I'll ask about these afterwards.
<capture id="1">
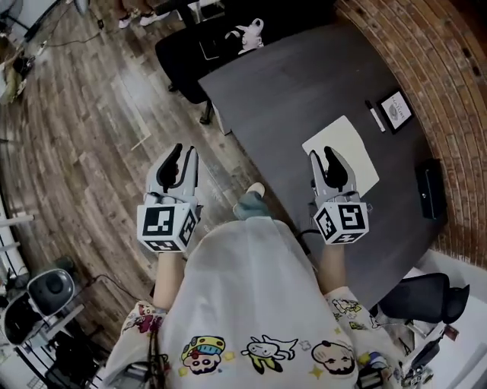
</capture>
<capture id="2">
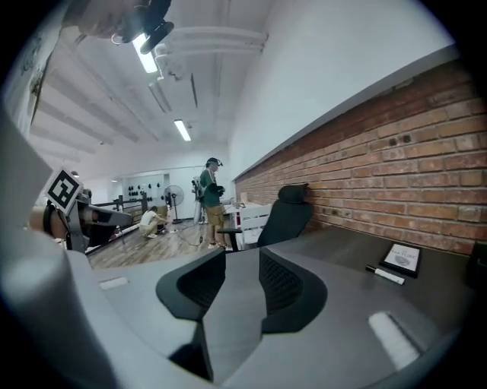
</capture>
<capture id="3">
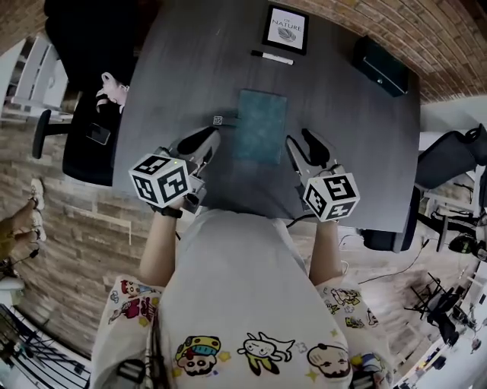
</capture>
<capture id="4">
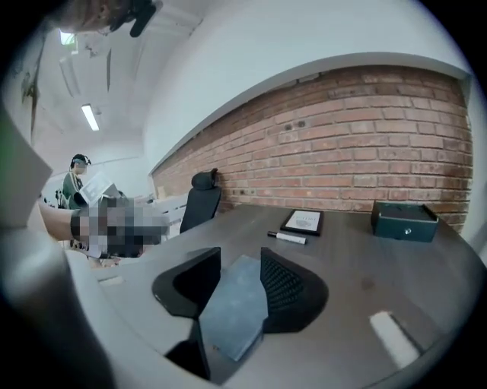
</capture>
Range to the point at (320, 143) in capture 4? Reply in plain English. I'd say 0.46 metres.
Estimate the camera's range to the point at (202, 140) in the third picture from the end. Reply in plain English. 4.22 metres from the camera.
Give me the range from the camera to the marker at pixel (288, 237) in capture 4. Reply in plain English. About 0.36 metres from the camera.
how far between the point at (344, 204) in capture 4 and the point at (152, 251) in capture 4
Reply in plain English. 0.89 metres or so.
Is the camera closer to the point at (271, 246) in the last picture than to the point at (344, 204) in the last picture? Yes
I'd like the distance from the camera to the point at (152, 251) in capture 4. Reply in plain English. 0.38 metres, roughly.
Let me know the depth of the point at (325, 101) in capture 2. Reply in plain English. It's about 0.44 metres away.
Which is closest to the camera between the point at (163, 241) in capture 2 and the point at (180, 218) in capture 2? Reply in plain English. The point at (163, 241) in capture 2 is closest.
